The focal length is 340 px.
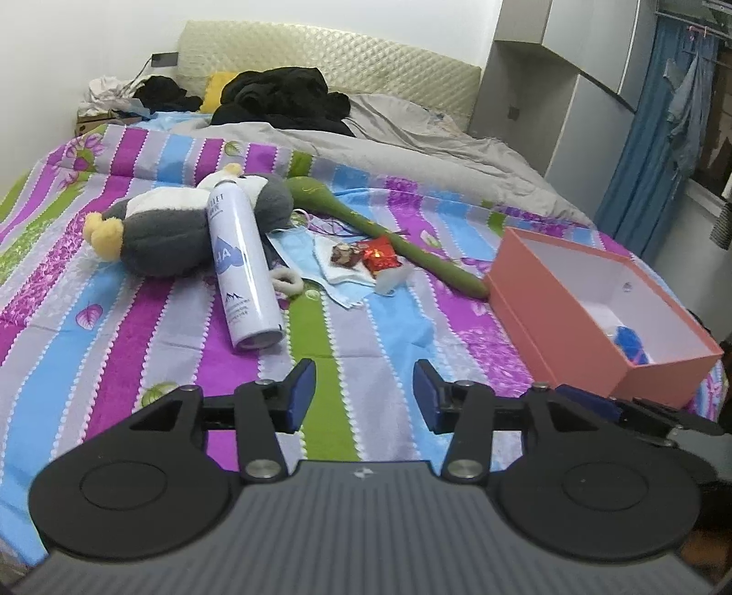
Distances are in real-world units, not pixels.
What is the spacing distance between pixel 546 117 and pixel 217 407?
97.69 inches

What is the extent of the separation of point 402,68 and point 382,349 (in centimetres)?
197.9

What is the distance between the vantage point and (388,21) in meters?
1.65

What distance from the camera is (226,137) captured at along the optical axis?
27.82 inches

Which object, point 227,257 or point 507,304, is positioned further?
point 507,304

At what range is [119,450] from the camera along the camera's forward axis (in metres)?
0.05

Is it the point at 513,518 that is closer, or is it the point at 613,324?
the point at 513,518

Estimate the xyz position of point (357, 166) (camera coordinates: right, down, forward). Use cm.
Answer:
(-1.7, -28.5, 76.7)

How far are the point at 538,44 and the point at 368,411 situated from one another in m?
2.11

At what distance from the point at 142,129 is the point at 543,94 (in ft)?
7.67

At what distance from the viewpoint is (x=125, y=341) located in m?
0.31

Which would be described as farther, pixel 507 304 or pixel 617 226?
pixel 617 226

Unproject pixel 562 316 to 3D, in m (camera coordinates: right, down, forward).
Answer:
(0.236, 0.034, 0.363)

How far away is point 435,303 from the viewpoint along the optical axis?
50.6 cm

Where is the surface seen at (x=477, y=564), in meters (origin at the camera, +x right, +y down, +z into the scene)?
(0.016, 0.039, 0.035)

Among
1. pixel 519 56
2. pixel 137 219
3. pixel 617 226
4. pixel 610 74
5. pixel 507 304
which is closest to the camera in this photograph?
pixel 137 219

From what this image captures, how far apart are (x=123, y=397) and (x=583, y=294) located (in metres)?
0.77

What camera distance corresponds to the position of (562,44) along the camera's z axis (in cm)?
136.8

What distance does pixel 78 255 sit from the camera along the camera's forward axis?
40.8cm

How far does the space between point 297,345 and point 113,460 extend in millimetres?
336

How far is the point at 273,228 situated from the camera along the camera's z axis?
50.2cm

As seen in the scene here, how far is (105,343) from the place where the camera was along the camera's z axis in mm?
301

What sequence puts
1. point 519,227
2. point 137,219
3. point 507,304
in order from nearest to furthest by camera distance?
point 137,219 → point 507,304 → point 519,227
